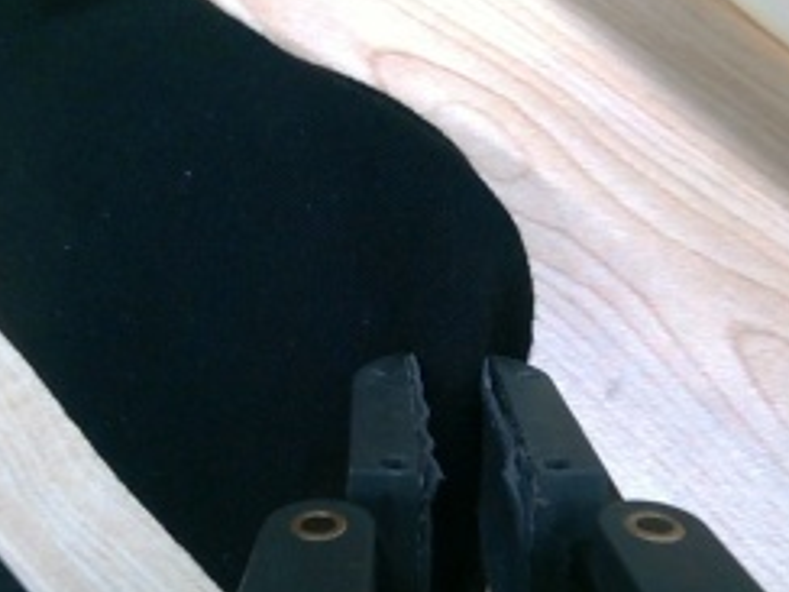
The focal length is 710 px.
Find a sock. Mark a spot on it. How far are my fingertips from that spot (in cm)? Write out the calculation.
Where the fingertips would meet: at (442, 409), depth: about 11.2 cm
Sock: at (215, 231), depth: about 12.8 cm
Ahead = object depth - fingertip depth = 12.8 - 11.2 = 1.6 cm
Right of the fingertips: about -4.0 cm
Down from the fingertips: about -3.1 cm
Distance = sqrt(ahead^2 + right^2 + down^2) = sqrt(1.6^2 + (-4.0)^2 + (-3.1)^2) = 5.3 cm
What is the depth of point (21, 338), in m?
0.144
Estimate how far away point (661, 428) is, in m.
0.136
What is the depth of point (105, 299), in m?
0.132
